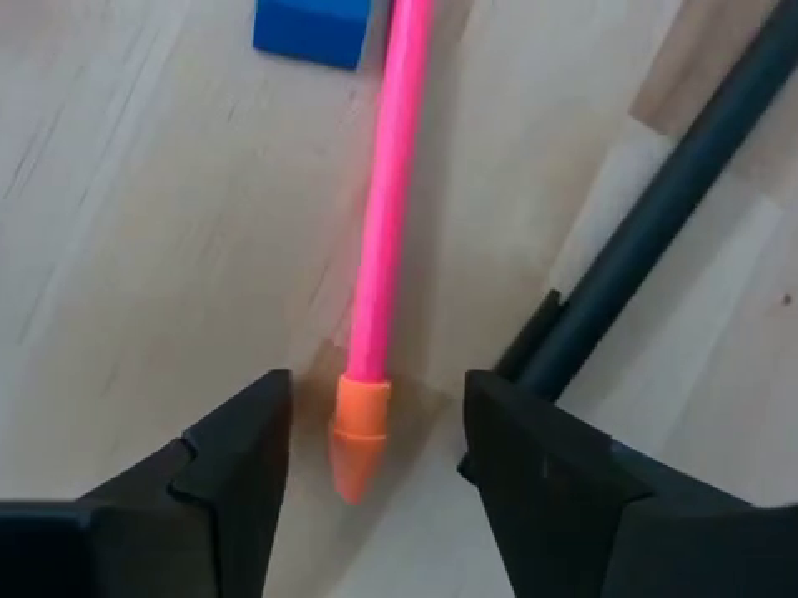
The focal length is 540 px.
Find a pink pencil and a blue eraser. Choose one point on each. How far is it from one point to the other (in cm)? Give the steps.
Pink pencil: pixel (379, 233), depth ≈ 10.5 cm
Blue eraser: pixel (311, 29), depth ≈ 10.1 cm
Gap in the image plane ≈ 4.0 cm
Depth gap = 10.5 − 10.1 = 0.4 cm
Distance = √(gap in the image plane² + depth gap²) = √(4.0² + 0.4²) = 4.0 cm
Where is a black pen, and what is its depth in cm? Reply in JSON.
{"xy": [667, 200], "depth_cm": 11.0}
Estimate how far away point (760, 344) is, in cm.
12.3
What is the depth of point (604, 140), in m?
0.114
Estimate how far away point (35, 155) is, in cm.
10.2
